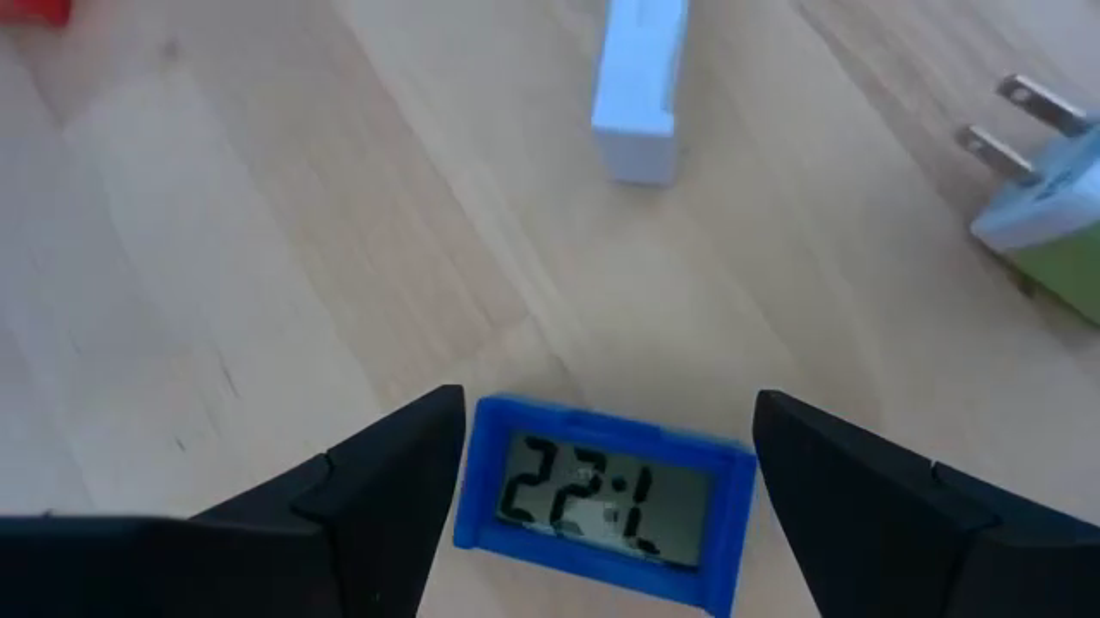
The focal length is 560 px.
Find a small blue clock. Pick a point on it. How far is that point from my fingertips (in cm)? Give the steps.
Where the fingertips would meet: pixel (606, 411), depth ≈ 11.0 cm
Small blue clock: pixel (600, 498), depth ≈ 12.6 cm
Ahead = object depth − fingertip depth = 12.6 − 11.0 = 1.6 cm
Right of the fingertips ≈ 0.0 cm
Down from the fingertips ≈ 2.3 cm
Straight-line distance = √(ahead² + right² + down²) = √(1.6² + 0.0² + 2.3²) = 2.8 cm
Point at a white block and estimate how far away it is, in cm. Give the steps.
Location: (640, 95)
Edges: (595, 87), (674, 93)
Size in the image = √((674 − 595)² + (93 − 87)²) = 79 px
Physical size ≈ 1.5 cm
Distance = focal length × physical size ÷ size in the image = 560 × 1.5 ÷ 79 = 10.6 cm
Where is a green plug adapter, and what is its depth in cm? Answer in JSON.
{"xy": [1049, 189], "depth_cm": 10.3}
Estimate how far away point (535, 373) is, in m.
0.14
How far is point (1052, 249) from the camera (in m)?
0.11
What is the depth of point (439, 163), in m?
0.15
